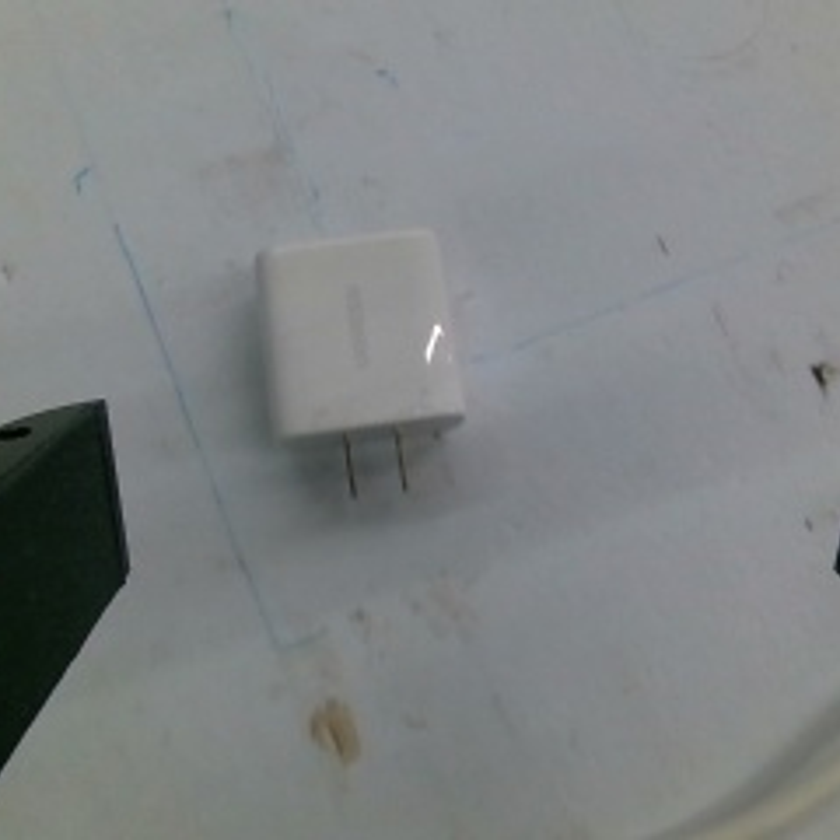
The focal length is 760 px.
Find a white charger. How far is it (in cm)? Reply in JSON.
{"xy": [358, 341], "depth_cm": 18.0}
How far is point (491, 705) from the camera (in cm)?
19.1
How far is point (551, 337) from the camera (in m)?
0.212
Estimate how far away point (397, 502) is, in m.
0.201
